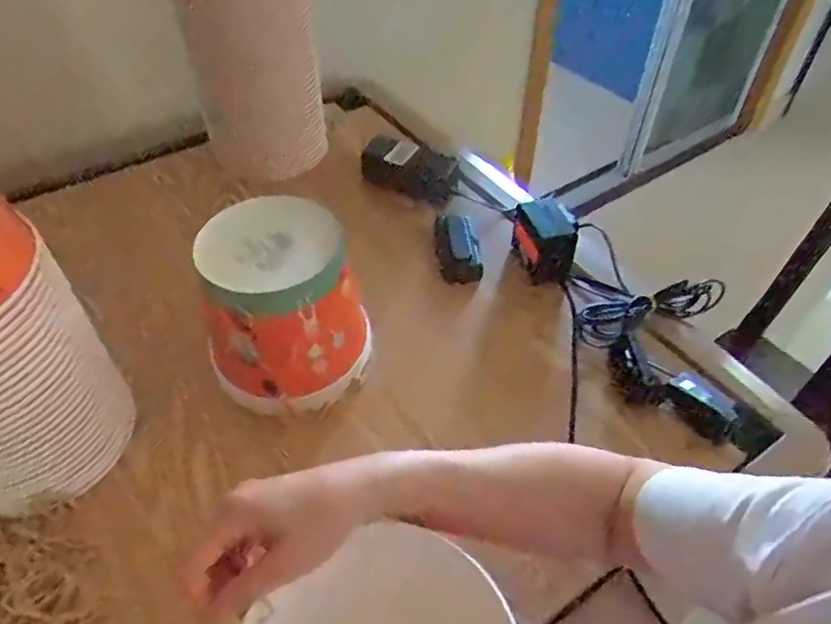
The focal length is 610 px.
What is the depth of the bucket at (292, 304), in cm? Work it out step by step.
Endpoints: (278, 194), (278, 415)
True span: about 21.4 cm
Span in the image = 415 - 194 = 221 px
Depth = focal length * true span / span in the image = 610 * 21.4 / 221 = 59.1 cm
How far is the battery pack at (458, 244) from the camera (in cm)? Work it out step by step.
Endpoints: (451, 213), (463, 284)
True span: about 9.1 cm
Span in the image = sqrt((463 - 451)^2 + (284 - 213)^2) = 72 px
Depth = focal length * true span / span in the image = 610 * 9.1 / 72 = 77.1 cm
